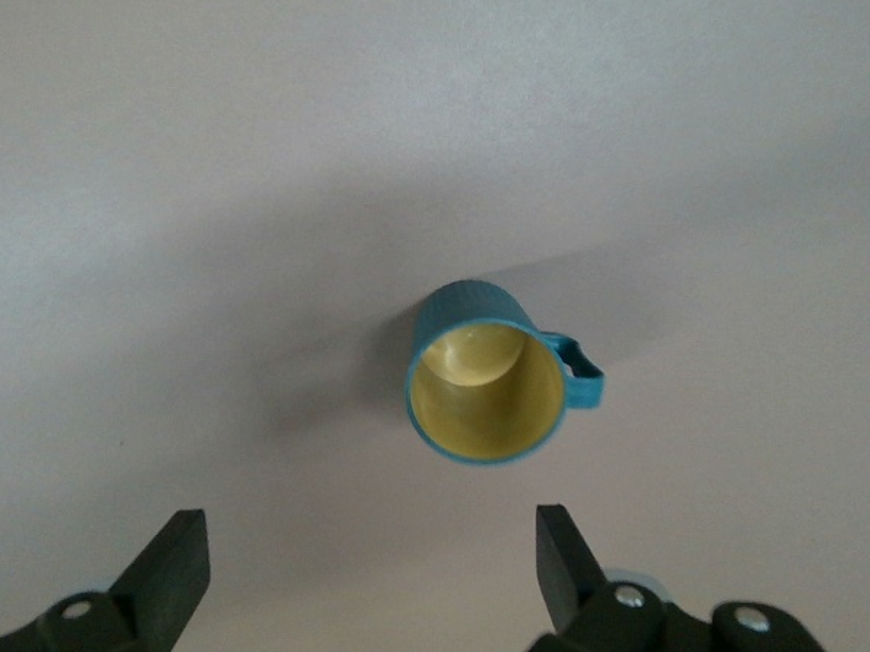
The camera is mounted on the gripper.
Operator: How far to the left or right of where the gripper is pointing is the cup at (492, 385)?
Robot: For the cup at (492, 385): 6.9 centimeters to the right.
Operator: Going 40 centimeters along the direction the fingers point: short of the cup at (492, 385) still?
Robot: No.
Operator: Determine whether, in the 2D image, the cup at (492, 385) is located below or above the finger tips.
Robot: In the 2D image, the cup at (492, 385) is above the finger tips.
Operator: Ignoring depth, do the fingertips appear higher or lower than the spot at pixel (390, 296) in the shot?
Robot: In the shot, the fingertips appear lower than the spot at pixel (390, 296).
